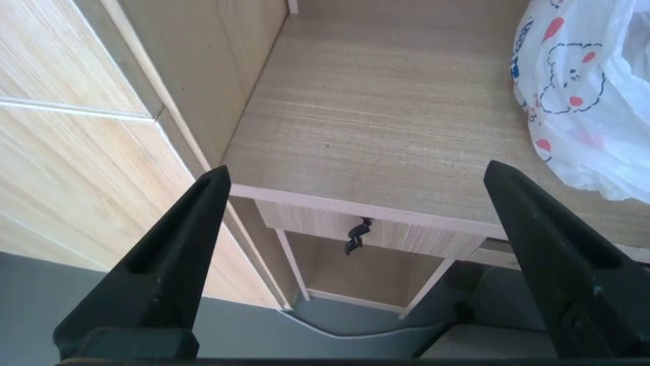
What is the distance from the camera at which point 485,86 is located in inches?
17.28

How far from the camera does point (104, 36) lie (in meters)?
0.216

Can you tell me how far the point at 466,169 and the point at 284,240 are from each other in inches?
12.99

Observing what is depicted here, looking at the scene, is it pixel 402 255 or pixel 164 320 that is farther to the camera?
pixel 402 255

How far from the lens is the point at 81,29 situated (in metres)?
0.209

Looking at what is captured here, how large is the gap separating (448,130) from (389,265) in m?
0.587

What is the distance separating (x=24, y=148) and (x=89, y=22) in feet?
0.790

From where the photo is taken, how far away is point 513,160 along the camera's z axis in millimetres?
376

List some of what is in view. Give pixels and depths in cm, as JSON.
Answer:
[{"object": "bag", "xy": [583, 92], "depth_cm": 29.4}]

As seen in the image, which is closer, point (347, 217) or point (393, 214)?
point (393, 214)

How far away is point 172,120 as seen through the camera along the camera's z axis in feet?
0.970

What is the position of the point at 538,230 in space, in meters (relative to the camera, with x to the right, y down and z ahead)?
(0.063, 0.012, 0.097)

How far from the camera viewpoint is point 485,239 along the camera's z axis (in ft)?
1.388

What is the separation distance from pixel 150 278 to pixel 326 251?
0.873 meters

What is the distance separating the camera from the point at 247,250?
548 mm

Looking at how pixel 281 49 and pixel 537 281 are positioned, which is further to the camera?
pixel 281 49

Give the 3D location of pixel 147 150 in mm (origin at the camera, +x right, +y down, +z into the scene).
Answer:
(-169, -38, 318)

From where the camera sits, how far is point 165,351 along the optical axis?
64mm
